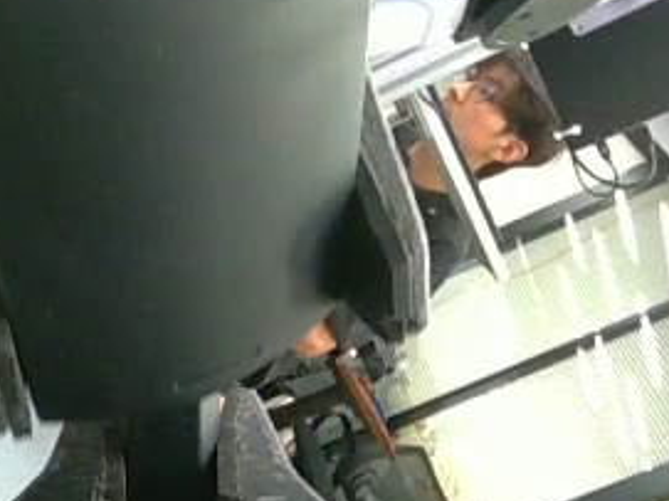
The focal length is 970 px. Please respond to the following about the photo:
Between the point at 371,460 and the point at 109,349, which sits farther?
the point at 371,460

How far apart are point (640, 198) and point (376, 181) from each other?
458.6 centimetres

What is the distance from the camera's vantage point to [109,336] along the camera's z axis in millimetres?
91

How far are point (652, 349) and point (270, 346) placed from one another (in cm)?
445.1

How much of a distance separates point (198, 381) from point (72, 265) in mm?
22

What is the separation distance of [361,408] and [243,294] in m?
3.287

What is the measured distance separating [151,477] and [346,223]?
3.6cm

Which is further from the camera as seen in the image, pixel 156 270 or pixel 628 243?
pixel 628 243

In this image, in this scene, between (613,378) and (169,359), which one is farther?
(613,378)

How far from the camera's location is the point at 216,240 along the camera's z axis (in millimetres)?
89

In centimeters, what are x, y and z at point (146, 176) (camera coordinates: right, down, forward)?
(-1.6, -0.6, 8.2)

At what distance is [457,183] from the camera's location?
108.2 centimetres

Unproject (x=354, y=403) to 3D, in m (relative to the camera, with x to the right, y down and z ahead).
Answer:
(0.060, 0.532, 3.386)

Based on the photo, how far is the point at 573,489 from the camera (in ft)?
13.815

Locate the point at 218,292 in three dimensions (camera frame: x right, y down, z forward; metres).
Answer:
(-0.011, 0.004, 0.092)

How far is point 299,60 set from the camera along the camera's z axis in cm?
8.5

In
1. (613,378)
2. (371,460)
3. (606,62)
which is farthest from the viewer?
(613,378)

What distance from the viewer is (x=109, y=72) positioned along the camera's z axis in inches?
3.00

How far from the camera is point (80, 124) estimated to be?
78 mm

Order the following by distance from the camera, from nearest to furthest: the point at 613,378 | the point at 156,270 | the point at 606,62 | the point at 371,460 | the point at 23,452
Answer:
the point at 156,270 < the point at 23,452 < the point at 606,62 < the point at 371,460 < the point at 613,378

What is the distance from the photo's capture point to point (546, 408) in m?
4.307

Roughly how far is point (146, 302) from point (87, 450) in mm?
30

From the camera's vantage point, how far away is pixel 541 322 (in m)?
4.394
